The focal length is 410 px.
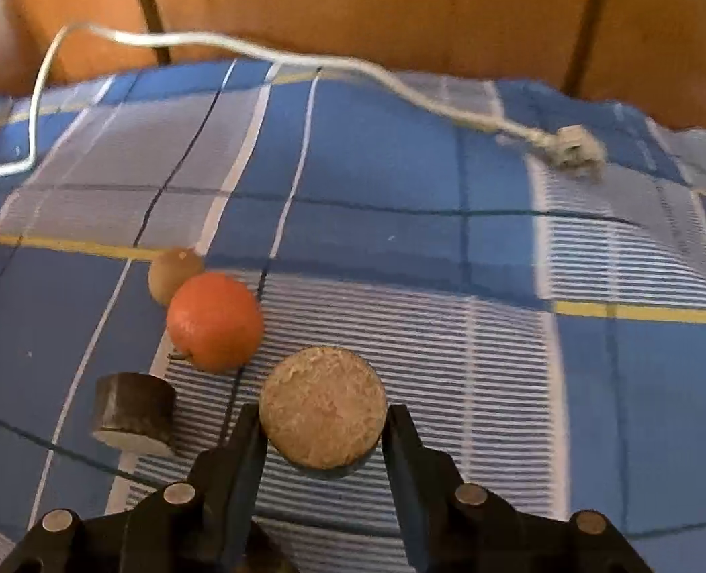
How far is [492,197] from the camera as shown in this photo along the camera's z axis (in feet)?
0.638

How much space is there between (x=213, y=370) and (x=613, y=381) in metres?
0.169

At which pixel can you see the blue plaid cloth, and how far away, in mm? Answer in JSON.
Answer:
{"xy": [568, 374], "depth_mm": 157}

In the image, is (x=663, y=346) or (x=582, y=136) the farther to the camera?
(x=582, y=136)

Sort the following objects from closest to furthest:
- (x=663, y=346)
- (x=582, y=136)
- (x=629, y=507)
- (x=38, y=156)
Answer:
(x=629, y=507) → (x=663, y=346) → (x=582, y=136) → (x=38, y=156)

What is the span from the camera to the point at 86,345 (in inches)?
6.27

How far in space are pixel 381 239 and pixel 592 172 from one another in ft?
0.475

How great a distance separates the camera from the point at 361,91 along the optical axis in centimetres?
23.8

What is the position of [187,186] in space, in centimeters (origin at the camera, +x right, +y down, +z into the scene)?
(-9.3, -5.8, 21.7)

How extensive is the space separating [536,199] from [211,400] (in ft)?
0.570

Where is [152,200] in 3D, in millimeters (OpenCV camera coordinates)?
(-113, -50, 211)

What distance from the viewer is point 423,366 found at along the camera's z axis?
0.527 feet

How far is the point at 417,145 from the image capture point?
21.2cm

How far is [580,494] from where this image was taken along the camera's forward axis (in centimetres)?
12.8

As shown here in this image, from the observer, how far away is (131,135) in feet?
0.811

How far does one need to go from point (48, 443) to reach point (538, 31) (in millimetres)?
416

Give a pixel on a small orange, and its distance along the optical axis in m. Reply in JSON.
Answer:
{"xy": [213, 319], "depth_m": 0.139}

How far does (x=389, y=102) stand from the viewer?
229 mm

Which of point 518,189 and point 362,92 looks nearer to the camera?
point 518,189
